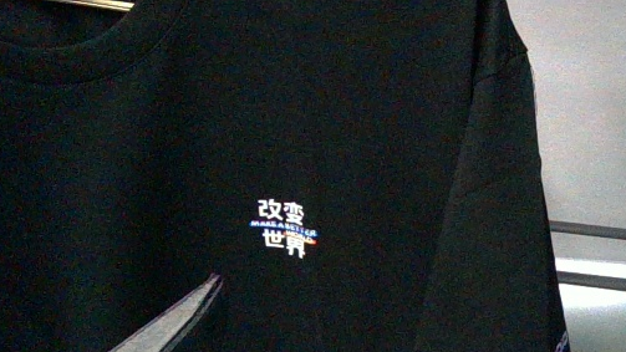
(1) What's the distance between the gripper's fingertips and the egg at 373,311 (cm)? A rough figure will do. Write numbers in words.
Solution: not visible
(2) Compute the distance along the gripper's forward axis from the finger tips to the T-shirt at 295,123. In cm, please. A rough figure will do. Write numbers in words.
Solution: twenty centimetres
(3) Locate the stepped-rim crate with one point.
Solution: not in frame
